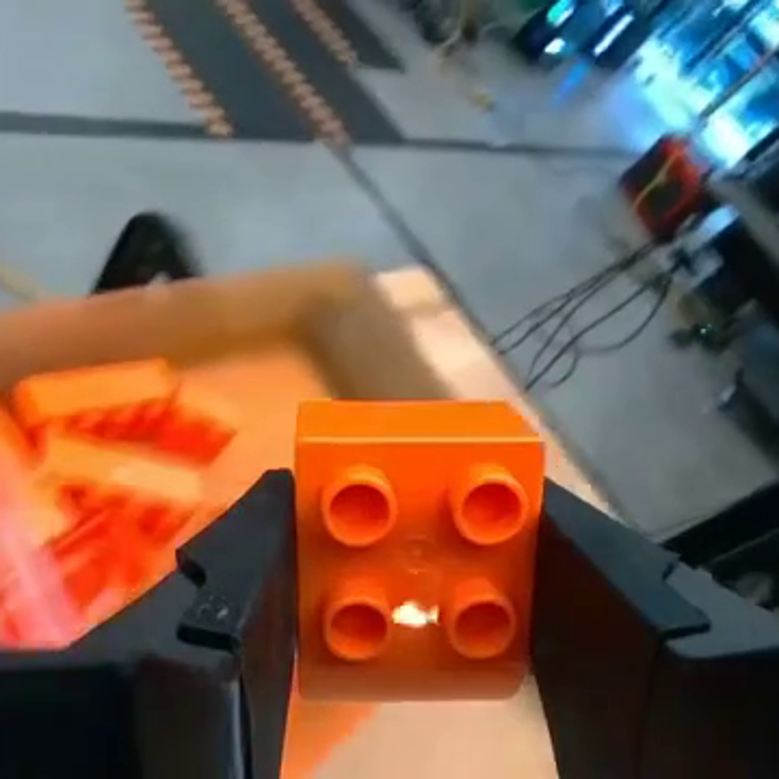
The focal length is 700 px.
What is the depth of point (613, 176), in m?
3.802
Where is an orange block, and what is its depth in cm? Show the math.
Position in the image: (420, 472)
Edges: (419, 403), (419, 697)
Size in the image = 697 - 403 = 294 px
Physical size ≈ 4.0 cm
Depth = focal length × physical size / size in the image = 700 × 4.0 / 294 = 9.5 cm
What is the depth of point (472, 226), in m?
2.576
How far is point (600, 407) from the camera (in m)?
2.388
